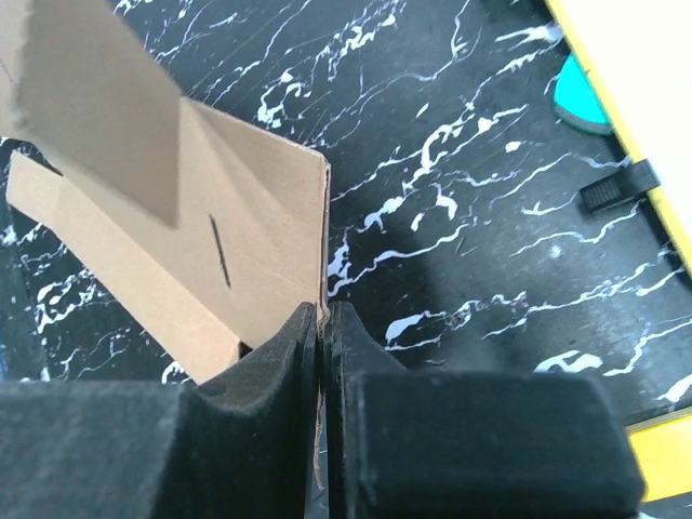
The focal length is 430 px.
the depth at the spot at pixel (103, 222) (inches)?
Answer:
roughly 13.8 inches
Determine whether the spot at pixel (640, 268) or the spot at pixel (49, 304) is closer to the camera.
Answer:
the spot at pixel (640, 268)
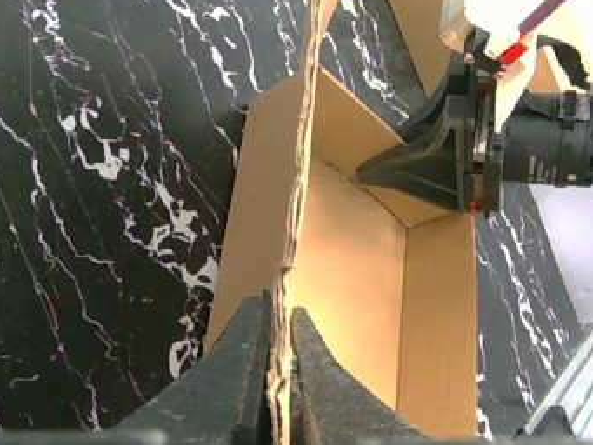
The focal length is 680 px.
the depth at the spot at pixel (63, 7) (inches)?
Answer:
roughly 14.2 inches
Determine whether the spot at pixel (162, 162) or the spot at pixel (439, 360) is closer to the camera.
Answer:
the spot at pixel (162, 162)
